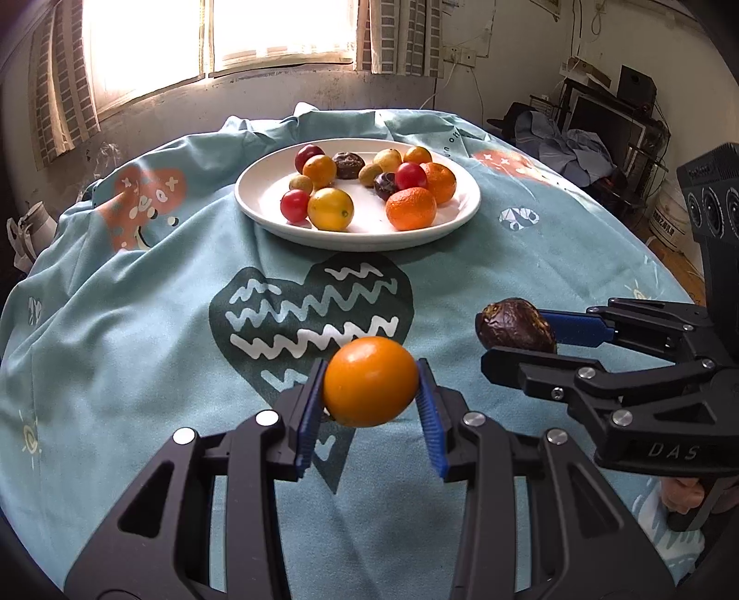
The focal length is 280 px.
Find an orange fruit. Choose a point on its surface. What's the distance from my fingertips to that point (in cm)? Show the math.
Where the fingertips would meet: pixel (369, 366), depth: about 13.1 cm
Orange fruit: pixel (370, 382), depth: about 9.7 cm
Forward = object depth - fingertip depth = 9.7 - 13.1 = -3.4 cm
Right of the fingertips: about 0.1 cm
Down from the fingertips: about -0.3 cm
Total distance = sqrt(forward^2 + right^2 + down^2) = sqrt((-3.4)^2 + 0.1^2 + (-0.3)^2) = 3.4 cm
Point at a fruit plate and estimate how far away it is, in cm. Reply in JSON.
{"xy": [263, 184], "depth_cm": 28.8}
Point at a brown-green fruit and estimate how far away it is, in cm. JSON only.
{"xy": [511, 323], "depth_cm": 11.8}
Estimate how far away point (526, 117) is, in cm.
87.6
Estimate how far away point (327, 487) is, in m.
0.116
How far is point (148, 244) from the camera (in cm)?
23.1
